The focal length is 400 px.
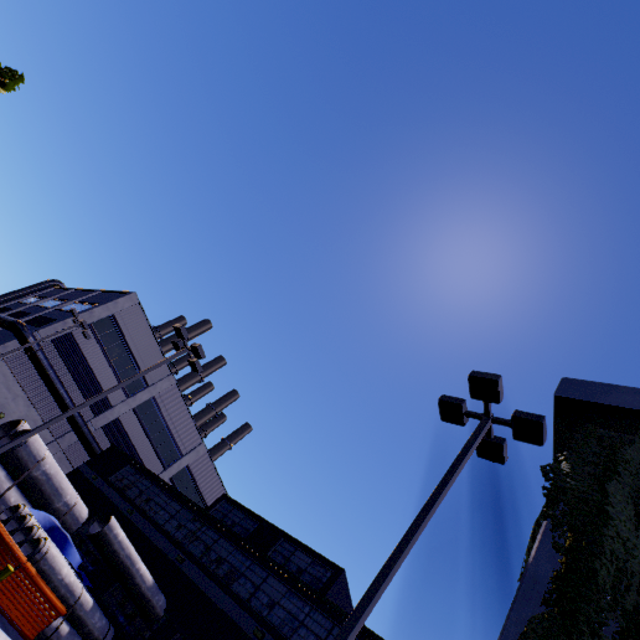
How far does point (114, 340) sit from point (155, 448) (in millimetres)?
10597

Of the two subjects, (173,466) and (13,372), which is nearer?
(13,372)

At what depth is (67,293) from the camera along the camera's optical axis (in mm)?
44390

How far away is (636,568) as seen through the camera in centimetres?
523

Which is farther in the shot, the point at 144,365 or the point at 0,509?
the point at 144,365

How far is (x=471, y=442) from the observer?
334 inches

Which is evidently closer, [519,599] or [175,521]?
[519,599]

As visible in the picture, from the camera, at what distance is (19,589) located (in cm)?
1224

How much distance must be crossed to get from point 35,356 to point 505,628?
32.1 metres

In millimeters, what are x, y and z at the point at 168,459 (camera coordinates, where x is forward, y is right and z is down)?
(37169, -14231, 13281)

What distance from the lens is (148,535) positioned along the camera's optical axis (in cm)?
2106

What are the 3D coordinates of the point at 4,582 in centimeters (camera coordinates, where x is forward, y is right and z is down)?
(1198, -958, 803)

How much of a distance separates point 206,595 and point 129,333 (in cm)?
2310

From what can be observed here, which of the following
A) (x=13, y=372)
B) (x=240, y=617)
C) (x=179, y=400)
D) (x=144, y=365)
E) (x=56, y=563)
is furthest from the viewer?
(x=179, y=400)

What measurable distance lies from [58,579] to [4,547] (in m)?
3.27

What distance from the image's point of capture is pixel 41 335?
29.4 metres

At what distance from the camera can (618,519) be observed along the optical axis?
5.65 meters

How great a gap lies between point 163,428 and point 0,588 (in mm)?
25309

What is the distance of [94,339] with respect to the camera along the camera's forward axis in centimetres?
3213

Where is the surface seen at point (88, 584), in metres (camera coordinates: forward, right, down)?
(17.36, -10.24, 11.83)

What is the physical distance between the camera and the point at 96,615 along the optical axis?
50.9 ft

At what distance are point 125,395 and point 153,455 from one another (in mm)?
6434

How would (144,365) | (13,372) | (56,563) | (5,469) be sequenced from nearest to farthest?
(56,563), (5,469), (13,372), (144,365)
